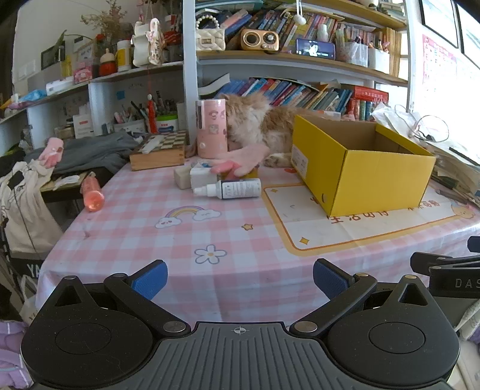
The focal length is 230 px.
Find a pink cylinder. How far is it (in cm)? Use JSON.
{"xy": [210, 110], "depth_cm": 53.7}
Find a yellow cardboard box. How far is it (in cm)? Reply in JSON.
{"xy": [357, 167], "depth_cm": 29.1}
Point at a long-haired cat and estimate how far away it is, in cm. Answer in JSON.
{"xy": [254, 121], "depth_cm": 63.0}
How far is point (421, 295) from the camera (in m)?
0.063
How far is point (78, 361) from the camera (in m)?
0.036
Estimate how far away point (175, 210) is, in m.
0.369
